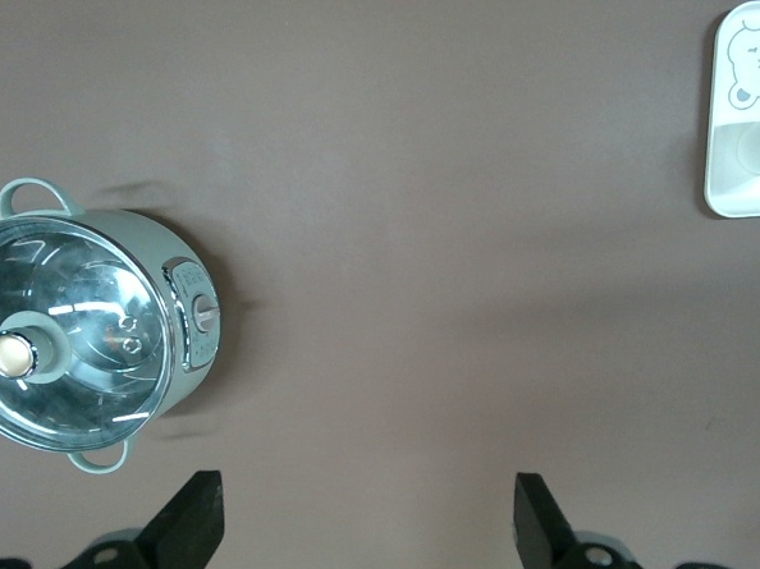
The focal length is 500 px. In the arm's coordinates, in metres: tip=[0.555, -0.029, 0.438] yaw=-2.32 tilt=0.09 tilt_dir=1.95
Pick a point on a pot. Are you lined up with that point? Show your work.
Pot: at (104, 303)
Where the gripper would land: (405, 300)
Error right in the image ≈ -0.296 m
Error up in the image ≈ 0.019 m
Image right, in the arm's axes = (cos(yaw), sin(yaw)) = (cos(-2.32), sin(-2.32)) = (-0.681, -0.732)
Image up, in the arm's axes = (-sin(yaw), cos(yaw)) = (0.732, -0.681)
Move = error right · image right + error up · image up = -0.296 · (-0.681, -0.732) + 0.019 · (0.732, -0.681) = (0.215, 0.204) m
Goal = tip + move = (0.555, -0.029) + (0.215, 0.204) = (0.770, 0.175) m
Distance to move = √(0.215² + 0.204²) = 0.296 m
Lined up (within 0.02 m)? 0.296 ≥ 0.02, so no
